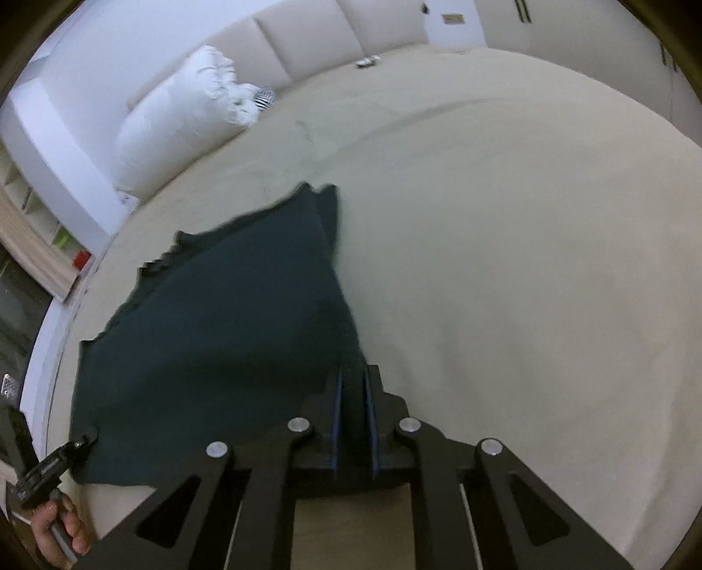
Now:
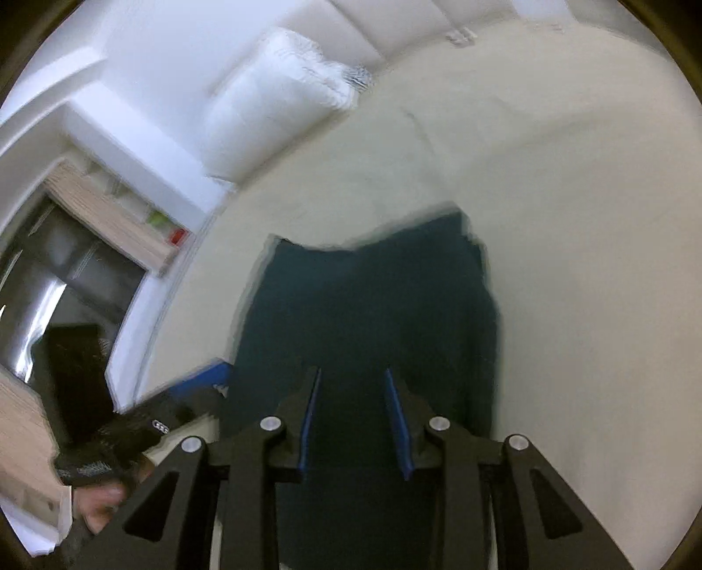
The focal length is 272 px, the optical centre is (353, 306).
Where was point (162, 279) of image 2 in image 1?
[66, 305]
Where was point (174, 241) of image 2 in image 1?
[77, 265]
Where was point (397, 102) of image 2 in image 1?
[294, 115]
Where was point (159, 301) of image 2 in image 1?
[62, 329]
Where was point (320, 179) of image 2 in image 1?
[215, 181]
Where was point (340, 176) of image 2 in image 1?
[233, 176]
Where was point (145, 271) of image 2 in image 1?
[51, 297]
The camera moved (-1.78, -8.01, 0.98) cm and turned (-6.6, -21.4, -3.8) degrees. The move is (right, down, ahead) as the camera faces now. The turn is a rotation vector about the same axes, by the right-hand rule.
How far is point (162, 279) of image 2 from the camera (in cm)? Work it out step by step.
Same point in image 1: (66, 305)
Lens distortion: too large to triangulate
Depth by eye ≈ 190.0 cm
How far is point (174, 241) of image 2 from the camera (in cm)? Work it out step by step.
Same point in image 1: (77, 265)
Lens distortion: too large to triangulate
Depth by eye ≈ 205.6 cm
